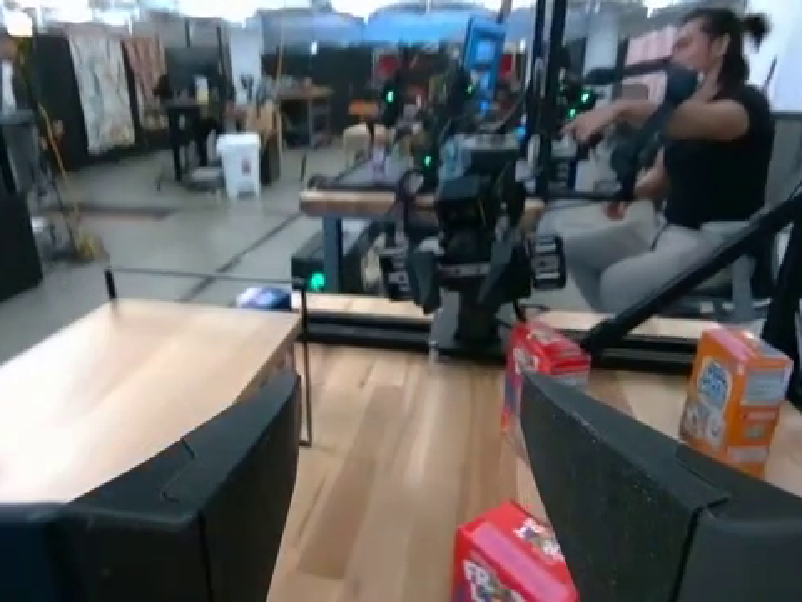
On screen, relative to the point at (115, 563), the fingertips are higher.
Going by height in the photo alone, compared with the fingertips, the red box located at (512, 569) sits lower.
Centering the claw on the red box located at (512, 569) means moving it 0.06 m to the right and 0.16 m down.
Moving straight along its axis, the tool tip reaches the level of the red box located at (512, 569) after 0.11 m.
